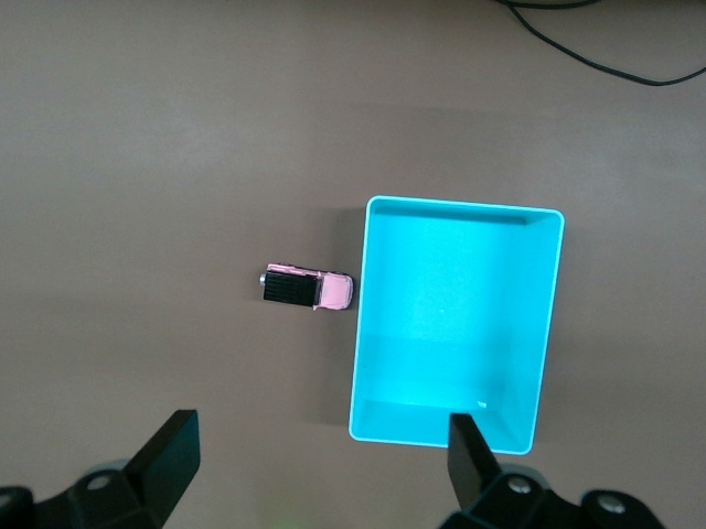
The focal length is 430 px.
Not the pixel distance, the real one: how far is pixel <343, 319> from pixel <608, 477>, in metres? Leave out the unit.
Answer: 0.478
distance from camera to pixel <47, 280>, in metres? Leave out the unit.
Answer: 0.652
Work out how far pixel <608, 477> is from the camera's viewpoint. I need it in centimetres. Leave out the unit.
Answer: 65.4
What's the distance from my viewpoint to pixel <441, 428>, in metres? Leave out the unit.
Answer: 0.592
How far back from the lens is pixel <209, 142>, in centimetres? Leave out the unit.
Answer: 61.9
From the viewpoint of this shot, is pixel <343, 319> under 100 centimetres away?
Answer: Yep.
